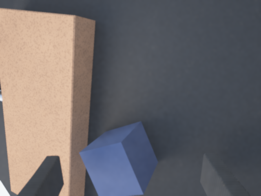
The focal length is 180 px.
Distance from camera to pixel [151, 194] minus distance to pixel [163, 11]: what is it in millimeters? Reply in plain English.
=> The range offset of pixel [151, 194] beyond pixel [163, 11] is 37 mm.
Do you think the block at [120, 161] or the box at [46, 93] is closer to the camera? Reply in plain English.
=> Of the block at [120, 161] and the box at [46, 93], the camera is closer to the block.
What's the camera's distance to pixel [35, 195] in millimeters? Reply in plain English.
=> Relative to the camera, pixel [35, 195] sits at a depth of 81 mm.
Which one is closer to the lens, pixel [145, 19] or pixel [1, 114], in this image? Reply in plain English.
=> Measured from the camera, the closer of pixel [145, 19] and pixel [1, 114] is pixel [145, 19].
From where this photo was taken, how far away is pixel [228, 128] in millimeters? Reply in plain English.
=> The estimated depth of pixel [228, 128] from the camera is 113 mm.
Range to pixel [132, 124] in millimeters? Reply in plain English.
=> The depth at pixel [132, 124] is 140 mm.
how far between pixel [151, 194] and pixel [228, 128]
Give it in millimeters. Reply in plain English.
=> The real-world distance between pixel [151, 194] and pixel [228, 128] is approximately 85 mm.
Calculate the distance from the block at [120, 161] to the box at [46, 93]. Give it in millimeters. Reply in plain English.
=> The distance of the block at [120, 161] from the box at [46, 93] is about 78 mm.
